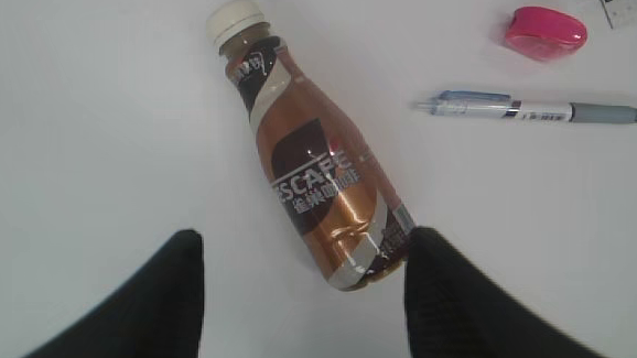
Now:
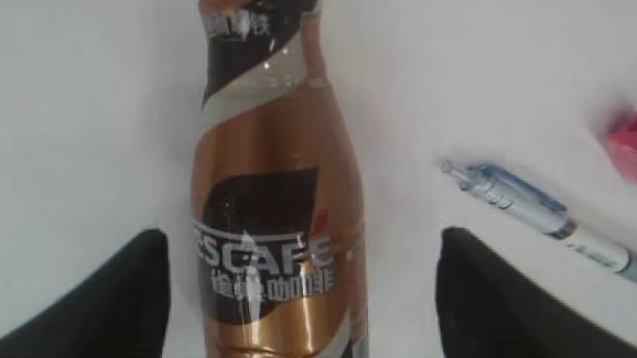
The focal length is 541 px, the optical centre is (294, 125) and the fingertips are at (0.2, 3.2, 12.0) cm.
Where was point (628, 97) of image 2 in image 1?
[504, 9]
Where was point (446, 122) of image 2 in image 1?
[401, 79]
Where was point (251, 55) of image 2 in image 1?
[258, 81]
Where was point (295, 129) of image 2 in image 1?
[297, 104]
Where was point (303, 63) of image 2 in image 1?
[287, 72]
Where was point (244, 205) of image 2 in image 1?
[289, 151]
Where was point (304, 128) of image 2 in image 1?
[302, 102]
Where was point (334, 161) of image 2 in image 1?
[326, 112]
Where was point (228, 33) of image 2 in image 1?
[243, 76]
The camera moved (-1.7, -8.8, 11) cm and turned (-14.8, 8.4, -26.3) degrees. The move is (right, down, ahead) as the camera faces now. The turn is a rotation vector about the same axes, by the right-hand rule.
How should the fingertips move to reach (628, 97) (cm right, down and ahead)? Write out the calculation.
Same point in image 1: (504, 9)
Lens distortion: small
Corrected for the turn = (504, 9) rotated by (14.8, -8.4, 26.3) degrees = (491, -40)
Shift in x = 491 − 628 = -137 px
Pixels from centre = 491 − 294 = 197 px
Depth = (focal length × move right − pixels from centre × move ahead) ÷ shift = (541 × (-1.7) − 197 × 11) ÷ (-137) = (-919.7 − 2167) ÷ (-137) = -3086.7 ÷ (-137) = 22.5 cm
Right of the camera ≈ 13.7 cm
Down from the camera ≈ -1.2 cm
From the fingertips = (right, down, depth) − fingertips = (13.7, -1.2, 22.5) − (0.2, 3.2, 12.0) = (13.5, -4.4, 10.5) cm
Between the fingers? no
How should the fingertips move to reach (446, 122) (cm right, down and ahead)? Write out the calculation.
Same point in image 1: (401, 79)
Lens distortion: small
Corrected for the turn = (401, 79) rotated by (14.8, -8.4, 26.3) degrees = (367, -24)
Shift in y = -24 − 122 = -146 px
Pixels from centre = -24 − 125 = -149 px
Depth = (focal length × move down − pixels from centre × move ahead) ÷ shift = (541 × (-8.8) − (-149) × 11) ÷ (-146) = (-4760.8 − (-1639)) ÷ (-146) = -3121.8 ÷ (-146) = 21.4 cm
Right of the camera = (x − centre x) × depth ÷ focal length = (446 − 294) × 21.4 ÷ 541 = 6.0 cm
Down from the camera = (y − centre y) × depth ÷ focal length = (122 − 125) × 21.4 ÷ 541 = -0.1 cm
From the fingertips = (right, down, depth) − fingertips = (6.0, -0.1, 21.4) − (0.2, 3.2, 12.0) = (5.8, -3.3, 9.4) cm
Between the fingers? no
